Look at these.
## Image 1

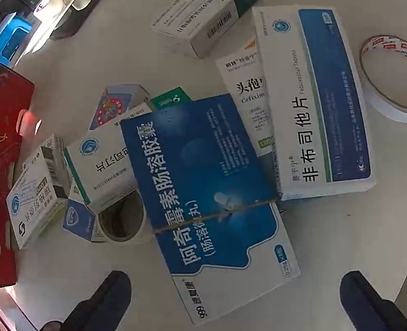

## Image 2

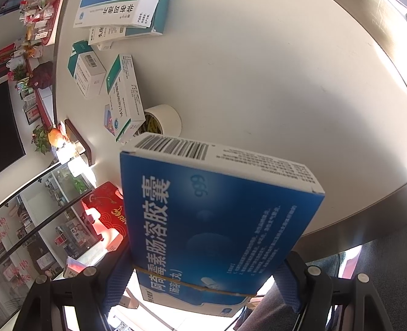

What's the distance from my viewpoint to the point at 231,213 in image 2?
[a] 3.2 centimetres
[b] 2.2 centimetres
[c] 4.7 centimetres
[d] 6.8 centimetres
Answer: d
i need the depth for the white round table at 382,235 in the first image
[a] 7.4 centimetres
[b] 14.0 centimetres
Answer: b
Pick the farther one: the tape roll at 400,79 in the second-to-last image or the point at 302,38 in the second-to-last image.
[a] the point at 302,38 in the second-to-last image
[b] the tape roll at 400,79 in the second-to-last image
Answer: b
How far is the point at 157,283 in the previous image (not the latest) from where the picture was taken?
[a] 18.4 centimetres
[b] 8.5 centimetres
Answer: a
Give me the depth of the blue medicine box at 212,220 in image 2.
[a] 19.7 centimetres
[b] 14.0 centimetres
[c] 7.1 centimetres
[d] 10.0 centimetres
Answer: c
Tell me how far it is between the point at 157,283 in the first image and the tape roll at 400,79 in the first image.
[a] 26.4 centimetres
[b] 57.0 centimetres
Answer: a
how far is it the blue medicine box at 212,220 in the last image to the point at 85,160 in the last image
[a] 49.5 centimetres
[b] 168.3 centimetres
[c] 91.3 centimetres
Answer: a
